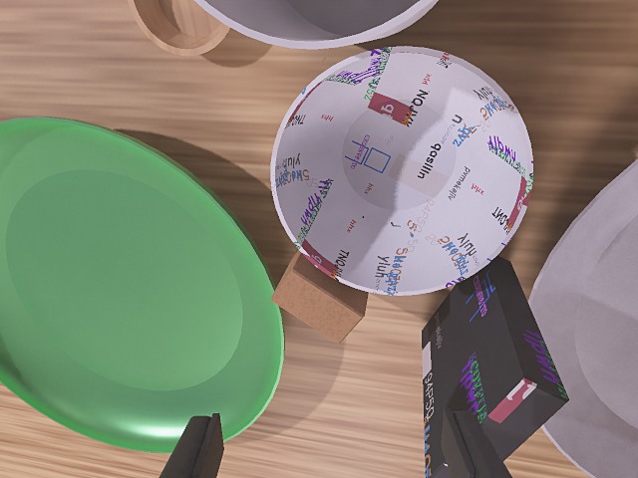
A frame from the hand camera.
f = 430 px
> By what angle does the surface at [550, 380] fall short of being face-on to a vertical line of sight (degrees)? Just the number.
90
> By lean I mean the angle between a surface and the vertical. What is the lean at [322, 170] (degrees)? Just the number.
40
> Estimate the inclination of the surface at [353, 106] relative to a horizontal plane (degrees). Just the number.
46
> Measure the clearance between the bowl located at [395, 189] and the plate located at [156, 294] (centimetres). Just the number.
3.3
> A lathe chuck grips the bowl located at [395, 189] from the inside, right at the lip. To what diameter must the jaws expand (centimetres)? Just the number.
9.3
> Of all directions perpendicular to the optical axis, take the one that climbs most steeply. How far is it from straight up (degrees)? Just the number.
62
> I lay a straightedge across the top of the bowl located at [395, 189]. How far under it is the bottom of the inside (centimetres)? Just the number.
4.2
